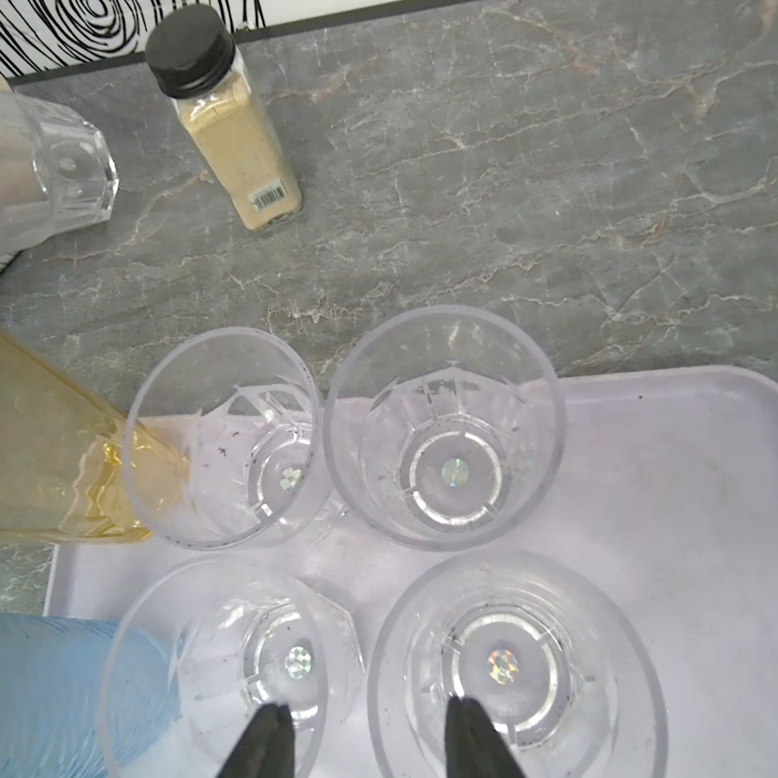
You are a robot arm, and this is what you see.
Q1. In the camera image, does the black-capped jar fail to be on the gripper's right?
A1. Yes.

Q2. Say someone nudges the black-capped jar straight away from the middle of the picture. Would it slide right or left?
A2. Left.

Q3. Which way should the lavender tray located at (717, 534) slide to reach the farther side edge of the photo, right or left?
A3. Left.

